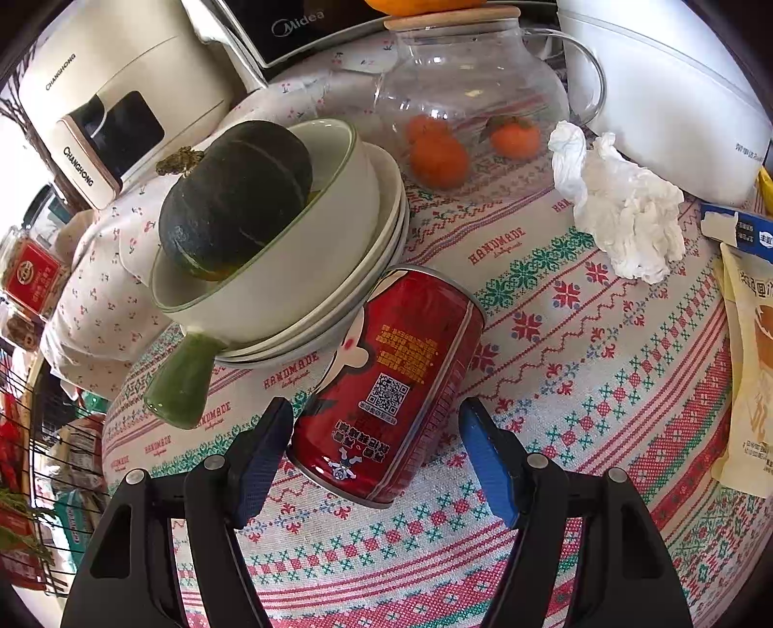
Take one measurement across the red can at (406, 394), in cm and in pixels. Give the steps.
Real size ≈ 4.3 cm
Edge pixels: (335, 354), (447, 417)
Size in the image = √((447 − 335)² + (417 − 354)²) = 129 px
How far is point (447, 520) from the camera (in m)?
0.109
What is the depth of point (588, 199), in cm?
12.2
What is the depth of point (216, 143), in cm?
12.3
